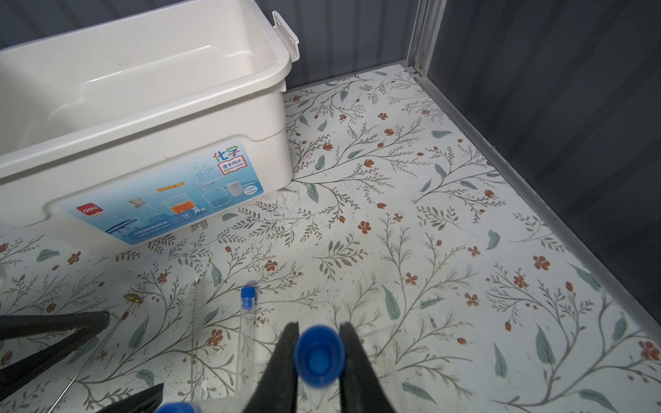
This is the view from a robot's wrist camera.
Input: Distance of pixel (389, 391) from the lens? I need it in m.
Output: 0.224 m.
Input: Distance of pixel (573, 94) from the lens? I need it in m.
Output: 0.300 m.
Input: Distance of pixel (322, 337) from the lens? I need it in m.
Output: 0.073 m.
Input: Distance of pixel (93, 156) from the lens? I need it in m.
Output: 0.189 m.
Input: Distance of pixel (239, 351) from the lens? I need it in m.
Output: 0.244 m.
